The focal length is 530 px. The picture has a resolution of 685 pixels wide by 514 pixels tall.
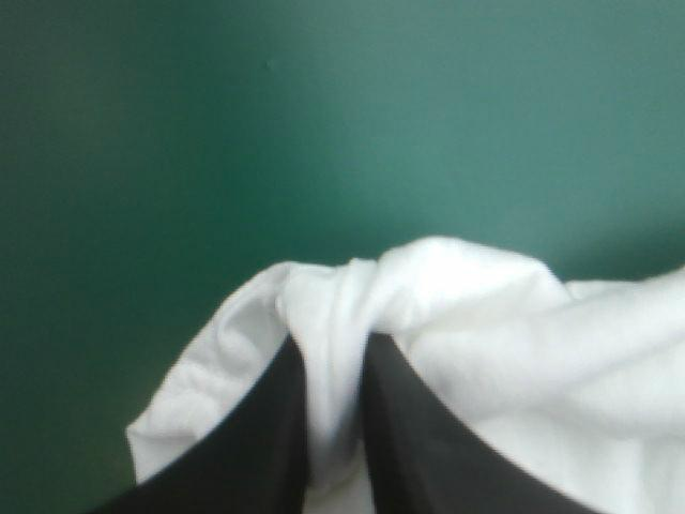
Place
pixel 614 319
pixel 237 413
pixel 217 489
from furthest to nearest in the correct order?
1. pixel 614 319
2. pixel 237 413
3. pixel 217 489

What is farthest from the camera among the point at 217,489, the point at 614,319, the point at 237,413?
the point at 614,319

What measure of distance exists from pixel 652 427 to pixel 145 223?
0.139 meters

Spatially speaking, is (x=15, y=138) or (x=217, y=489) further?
(x=15, y=138)

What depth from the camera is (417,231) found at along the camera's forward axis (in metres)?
0.142

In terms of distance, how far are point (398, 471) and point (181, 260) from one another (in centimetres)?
9.8

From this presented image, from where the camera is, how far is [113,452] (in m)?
0.150

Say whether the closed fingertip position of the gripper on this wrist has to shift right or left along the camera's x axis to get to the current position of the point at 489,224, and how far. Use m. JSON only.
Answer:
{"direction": "right", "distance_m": 0.038}

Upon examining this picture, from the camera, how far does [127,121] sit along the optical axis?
0.496 ft

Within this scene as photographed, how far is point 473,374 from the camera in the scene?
4.76 inches

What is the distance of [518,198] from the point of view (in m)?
0.139

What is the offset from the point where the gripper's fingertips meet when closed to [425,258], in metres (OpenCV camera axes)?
(0.019, -0.025, 0.003)

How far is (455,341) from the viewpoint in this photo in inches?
4.78

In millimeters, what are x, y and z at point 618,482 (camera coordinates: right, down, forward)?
(67, 60, 128)

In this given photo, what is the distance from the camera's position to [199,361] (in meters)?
0.132

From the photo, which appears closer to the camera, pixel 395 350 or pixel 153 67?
pixel 395 350

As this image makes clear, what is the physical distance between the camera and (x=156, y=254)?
15.0 cm

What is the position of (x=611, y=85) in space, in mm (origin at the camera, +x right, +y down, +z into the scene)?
(70, -37, 138)

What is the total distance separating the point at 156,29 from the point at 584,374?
0.143 meters

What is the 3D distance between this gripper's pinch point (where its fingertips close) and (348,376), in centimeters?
1.6

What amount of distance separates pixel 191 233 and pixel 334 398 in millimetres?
69

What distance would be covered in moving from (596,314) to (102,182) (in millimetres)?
134

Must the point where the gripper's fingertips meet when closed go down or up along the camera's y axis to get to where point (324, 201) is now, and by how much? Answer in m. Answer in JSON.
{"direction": "up", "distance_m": 0.039}

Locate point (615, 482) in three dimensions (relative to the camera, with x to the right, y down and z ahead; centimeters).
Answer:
(6.6, 6.0, 12.8)

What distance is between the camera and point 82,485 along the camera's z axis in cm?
15.0

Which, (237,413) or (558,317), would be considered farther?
(558,317)

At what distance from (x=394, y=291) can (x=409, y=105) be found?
0.054m
